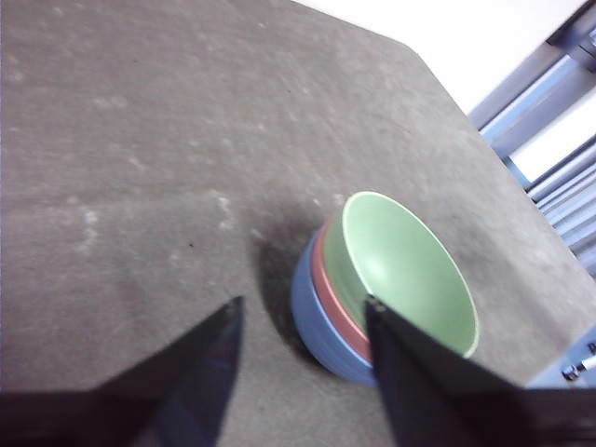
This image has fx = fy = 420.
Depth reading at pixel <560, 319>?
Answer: 678 millimetres from the camera.
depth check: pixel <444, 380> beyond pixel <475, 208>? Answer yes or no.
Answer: no
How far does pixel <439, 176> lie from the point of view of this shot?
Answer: About 752 millimetres from the camera.
